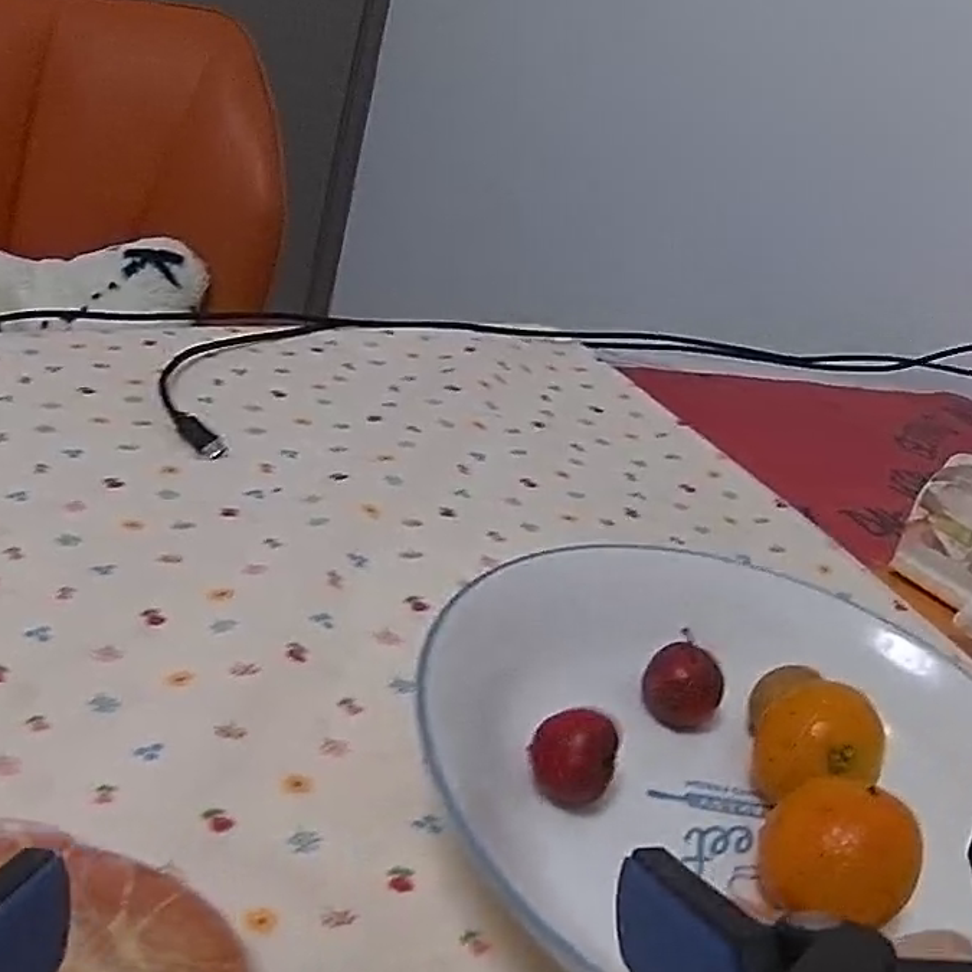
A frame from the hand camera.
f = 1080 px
Q: Tell me the width of the small dark red fruit at pixel (570,758) in the real world.
A: Roughly 2.3 centimeters.
Q: Estimate the distance from the camera to the brown round fruit at pixel (778,680).
A: Roughly 30.6 centimeters.
Q: Which one is closer up, the small dark red fruit at pixel (570,758) or the white plate at pixel (562,628)?
A: The small dark red fruit.
Q: depth from camera for the orange fruit at pixel (843,848)
A: Roughly 23.7 centimeters.
